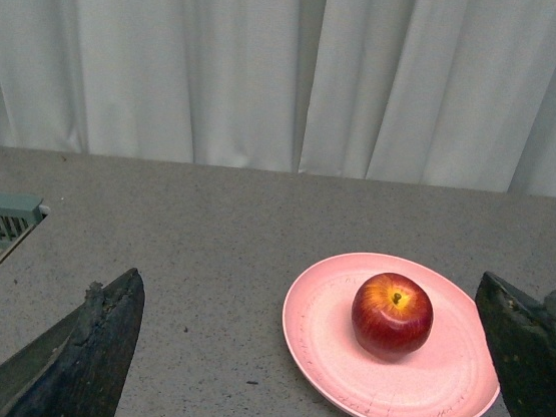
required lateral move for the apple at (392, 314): right
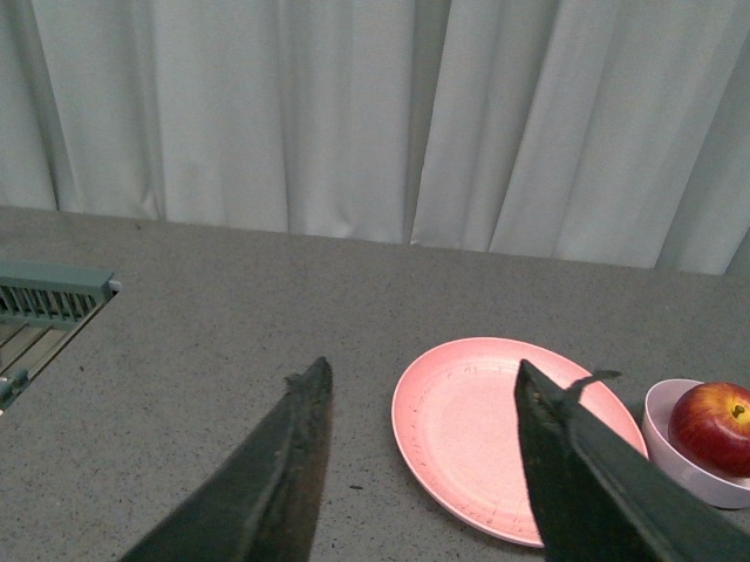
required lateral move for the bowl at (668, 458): right
